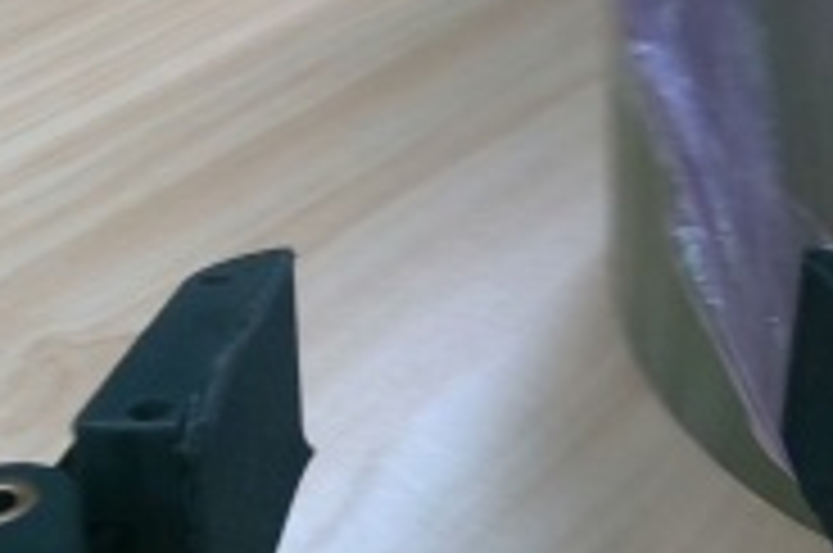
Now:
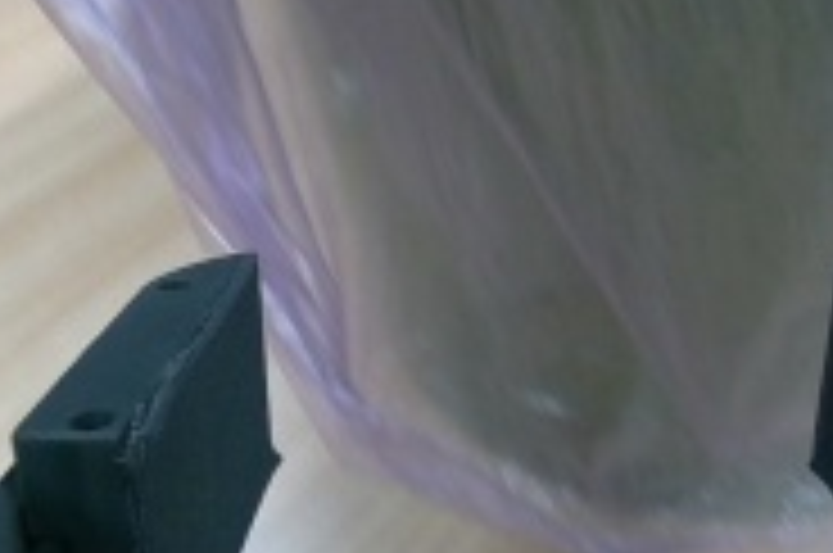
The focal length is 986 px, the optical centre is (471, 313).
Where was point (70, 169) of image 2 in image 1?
[289, 117]
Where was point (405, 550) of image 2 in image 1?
out of view
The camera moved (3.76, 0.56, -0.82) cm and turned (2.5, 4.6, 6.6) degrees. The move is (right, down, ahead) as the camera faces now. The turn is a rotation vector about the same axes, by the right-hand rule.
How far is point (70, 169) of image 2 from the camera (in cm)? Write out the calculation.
In image 1: (289, 117)
Lens distortion: small
Without the rotation = (289, 117) rotated by (-2.5, -4.6, -6.6) degrees = (188, 185)
Shift in x = 188 − 70 = 118 px
Pixels from centre = 188 − 471 = -283 px
Depth = (focal length × move right − pixels from centre × move ahead) ÷ shift = (986 × 3.76 − (-283) × (-0.82)) ÷ 118 = (3707.36 − 232.06) ÷ 118 = 3475.3 ÷ 118 = 29.5 cm
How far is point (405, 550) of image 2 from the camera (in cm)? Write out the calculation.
In image 1: out of view, so can't triangulate
Estimated depth ≈ 20.2 cm
